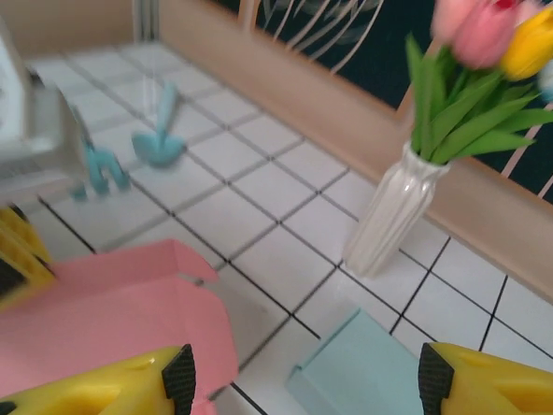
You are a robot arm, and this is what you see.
<question>Which way along the image's horizontal axis does the light blue box located at [356, 385] need to go to meet the pink paper box located at [117, 306]? Reply with left or right.
Options: left | right</question>
<answer>left</answer>
<question>Relative to where the pink paper box located at [117, 306] is in the frame, is the light blue box located at [356, 385] up or down?
Options: down | up</question>
<answer>down</answer>
